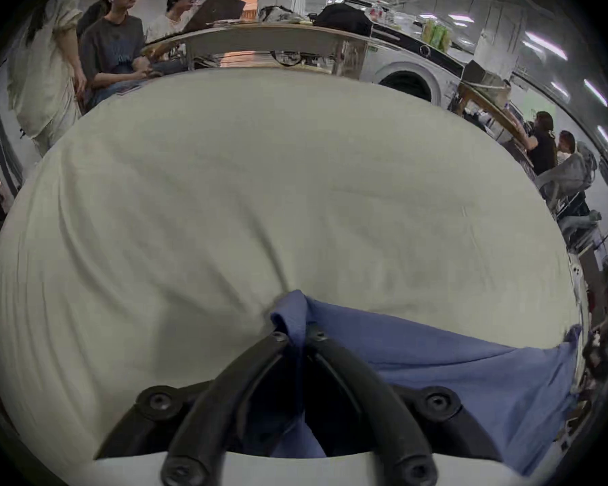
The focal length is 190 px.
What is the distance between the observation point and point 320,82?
372 millimetres

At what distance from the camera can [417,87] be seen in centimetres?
71.1

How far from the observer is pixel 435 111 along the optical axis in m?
0.469

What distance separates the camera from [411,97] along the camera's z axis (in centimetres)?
50.5

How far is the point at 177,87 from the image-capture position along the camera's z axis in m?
0.298

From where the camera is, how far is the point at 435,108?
505 millimetres
